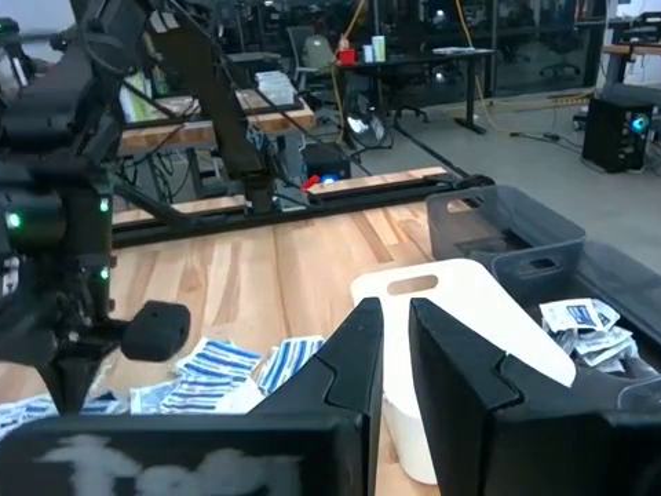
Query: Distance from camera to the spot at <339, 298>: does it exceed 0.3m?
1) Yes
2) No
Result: 1
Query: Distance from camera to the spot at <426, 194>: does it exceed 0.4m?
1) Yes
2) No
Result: 1
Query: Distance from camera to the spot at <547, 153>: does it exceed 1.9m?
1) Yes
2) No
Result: 1
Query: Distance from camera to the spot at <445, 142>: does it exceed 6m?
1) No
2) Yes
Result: 1
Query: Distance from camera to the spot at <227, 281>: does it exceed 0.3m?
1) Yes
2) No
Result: 1
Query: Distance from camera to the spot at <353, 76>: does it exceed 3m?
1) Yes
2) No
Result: 1
